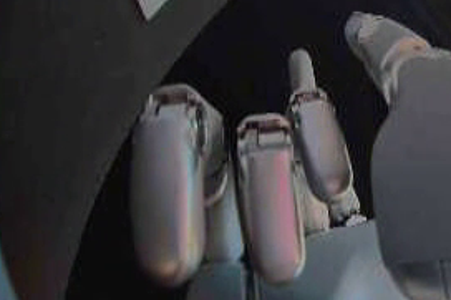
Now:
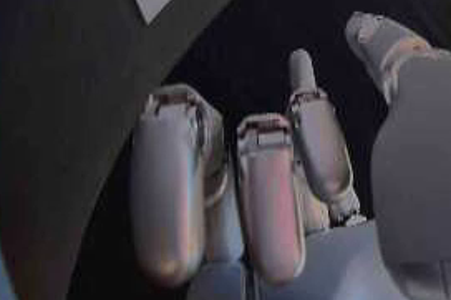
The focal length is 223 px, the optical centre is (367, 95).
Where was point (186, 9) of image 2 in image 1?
[186, 7]
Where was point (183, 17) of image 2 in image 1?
[183, 15]
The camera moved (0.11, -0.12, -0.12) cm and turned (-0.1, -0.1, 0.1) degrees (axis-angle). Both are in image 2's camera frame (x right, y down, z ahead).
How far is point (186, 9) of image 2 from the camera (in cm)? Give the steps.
Same point in image 1: (186, 7)
Lens distortion: too large to triangulate
Estimated depth ~ 18.8 cm
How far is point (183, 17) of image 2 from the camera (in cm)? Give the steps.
Same point in image 1: (183, 15)
Lens distortion: too large to triangulate
Estimated depth ~ 18.8 cm
